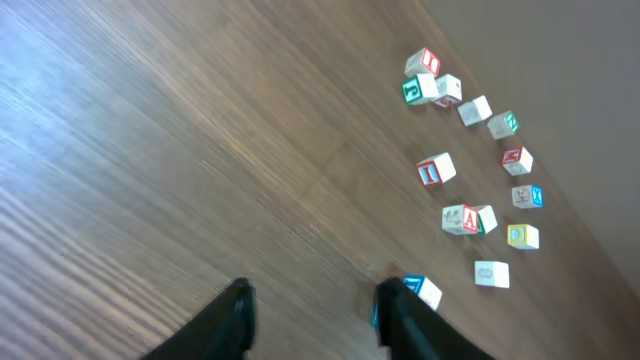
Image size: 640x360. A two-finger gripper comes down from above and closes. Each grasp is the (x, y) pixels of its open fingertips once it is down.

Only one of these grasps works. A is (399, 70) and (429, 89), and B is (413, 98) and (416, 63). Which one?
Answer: A

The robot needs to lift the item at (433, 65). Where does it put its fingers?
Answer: [[409, 50], [414, 109]]

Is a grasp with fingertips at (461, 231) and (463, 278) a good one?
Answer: No

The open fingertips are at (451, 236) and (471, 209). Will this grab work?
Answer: No

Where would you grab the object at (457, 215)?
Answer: [[461, 202], [466, 242]]

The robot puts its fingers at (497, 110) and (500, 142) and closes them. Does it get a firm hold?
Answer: No

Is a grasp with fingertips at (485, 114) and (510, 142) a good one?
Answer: Yes

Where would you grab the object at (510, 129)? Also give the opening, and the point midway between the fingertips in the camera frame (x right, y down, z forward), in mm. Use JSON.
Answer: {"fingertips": [[489, 112], [507, 138]], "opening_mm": 54, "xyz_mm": [280, -87, 511]}

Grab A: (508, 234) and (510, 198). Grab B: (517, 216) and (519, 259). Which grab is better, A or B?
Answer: B

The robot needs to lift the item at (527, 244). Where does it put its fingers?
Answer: [[517, 221], [519, 253]]

